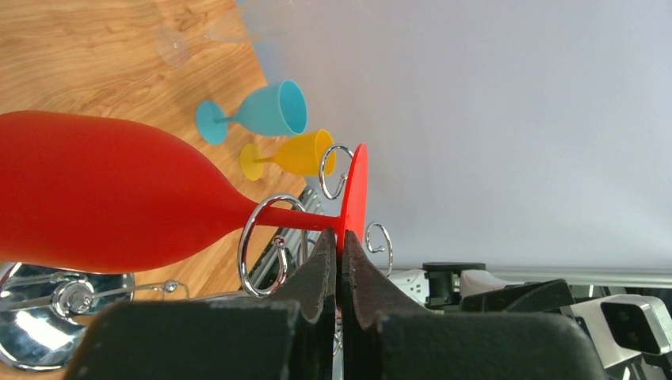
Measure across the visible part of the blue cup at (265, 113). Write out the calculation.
Actual size ~ 18.4 cm
Edges: (199, 131), (305, 103)
Size in the image = sqrt((305 - 199)**2 + (131 - 103)**2) = 110 px
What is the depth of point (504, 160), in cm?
74.0
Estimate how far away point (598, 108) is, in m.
0.63
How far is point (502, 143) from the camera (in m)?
0.72
